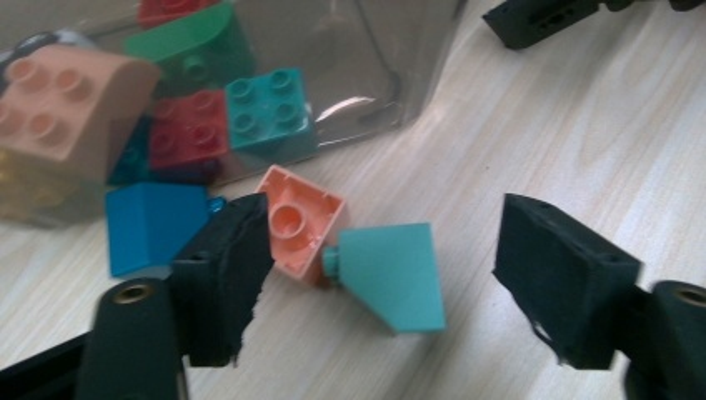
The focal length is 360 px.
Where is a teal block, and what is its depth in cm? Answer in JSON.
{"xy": [380, 262], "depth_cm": 10.9}
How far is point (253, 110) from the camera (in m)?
0.141
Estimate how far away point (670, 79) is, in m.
0.162
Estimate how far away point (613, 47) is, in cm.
17.2
